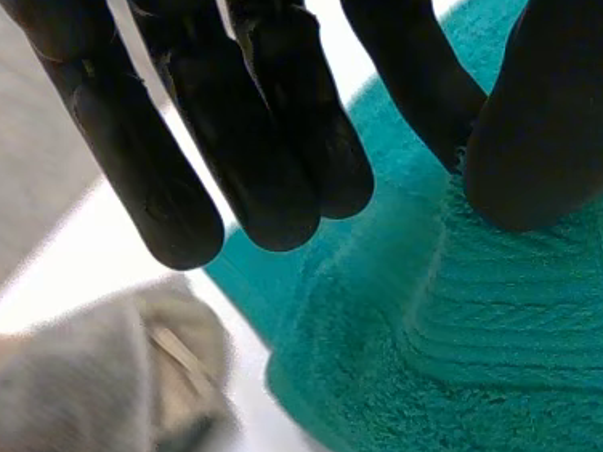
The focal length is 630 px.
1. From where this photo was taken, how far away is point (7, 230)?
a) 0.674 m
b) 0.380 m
a
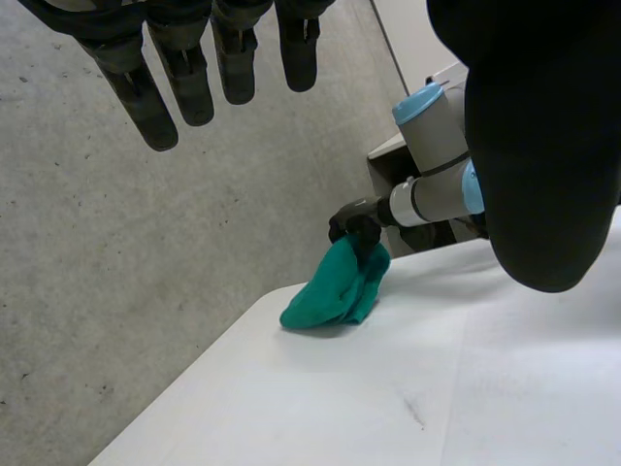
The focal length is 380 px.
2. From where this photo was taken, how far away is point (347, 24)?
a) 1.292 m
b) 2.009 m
b
